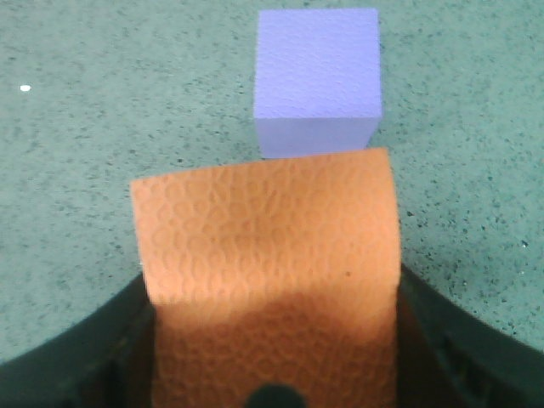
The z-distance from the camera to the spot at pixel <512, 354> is 7.0cm.
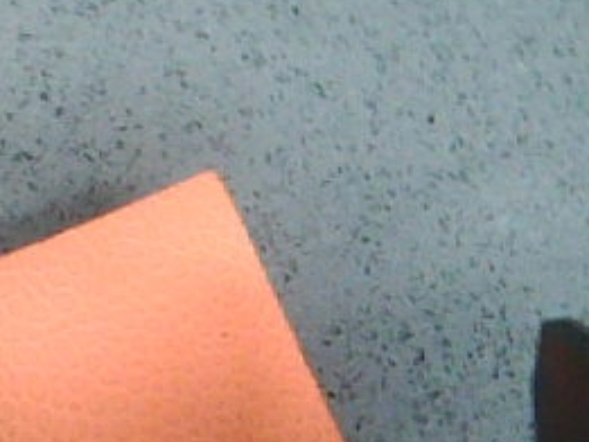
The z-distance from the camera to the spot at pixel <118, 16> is 27.4cm.
